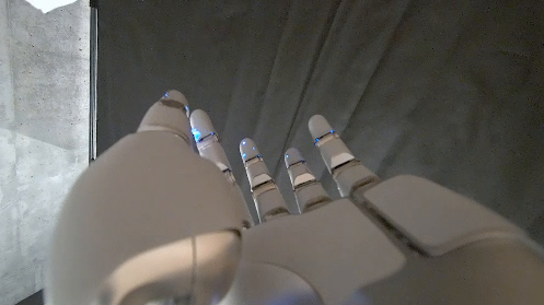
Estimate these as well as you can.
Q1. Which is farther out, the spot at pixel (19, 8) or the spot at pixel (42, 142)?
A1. the spot at pixel (42, 142)

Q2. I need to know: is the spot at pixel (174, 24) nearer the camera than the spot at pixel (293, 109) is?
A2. no

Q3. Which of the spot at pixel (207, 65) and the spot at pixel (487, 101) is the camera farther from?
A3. It's the spot at pixel (207, 65).

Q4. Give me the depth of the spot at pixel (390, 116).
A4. About 0.466 metres.

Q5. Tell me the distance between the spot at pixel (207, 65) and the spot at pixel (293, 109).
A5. The distance is about 0.256 metres.

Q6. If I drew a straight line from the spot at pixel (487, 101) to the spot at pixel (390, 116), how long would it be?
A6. Around 0.125 metres.

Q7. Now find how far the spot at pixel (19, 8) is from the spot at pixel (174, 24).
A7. Straight line: 0.459 metres.

